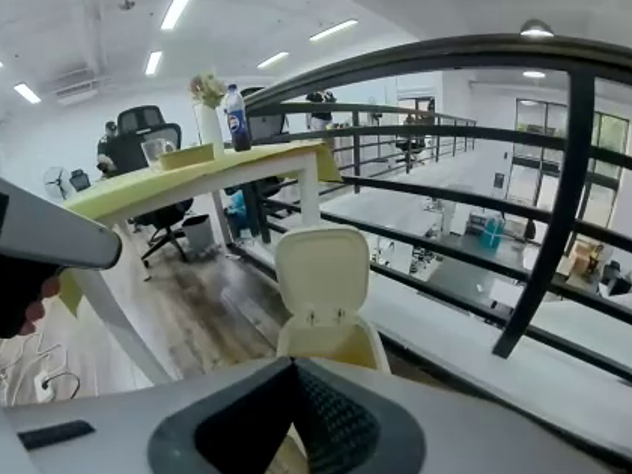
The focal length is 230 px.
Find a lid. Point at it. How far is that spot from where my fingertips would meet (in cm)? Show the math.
Where the fingertips would meet: pixel (276, 355), depth ≈ 10.7 cm
Lid: pixel (321, 264), depth ≈ 44.0 cm
Forward = object depth − fingertip depth = 44.0 − 10.7 = 33.3 cm
Right of the fingertips ≈ 6.7 cm
Down from the fingertips ≈ -2.3 cm
Total distance = √(forward² + right² + down²) = √(33.3² + 6.7² + (-2.3)²) = 34.0 cm
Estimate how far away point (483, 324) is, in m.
0.703
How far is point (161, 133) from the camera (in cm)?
133.1
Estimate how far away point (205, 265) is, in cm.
161.4
